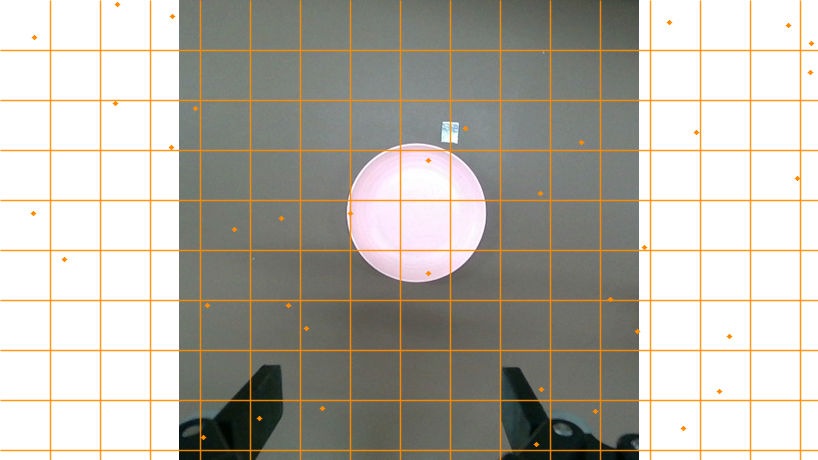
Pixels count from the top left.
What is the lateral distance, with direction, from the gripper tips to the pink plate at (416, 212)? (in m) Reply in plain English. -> The lateral shift required before the jaws line up with the pink plate at (416, 212) is 0.010 metres to the right.
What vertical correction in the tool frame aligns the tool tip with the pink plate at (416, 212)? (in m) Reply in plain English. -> Measured in the wrist cam image, the pink plate at (416, 212)'s vertical distance from the end effector's aim line is 0.060 metres up.
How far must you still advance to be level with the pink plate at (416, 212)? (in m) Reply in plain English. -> The pink plate at (416, 212) lies ahead of the gripper tips, along the gripper axis, by 0.390 metres.
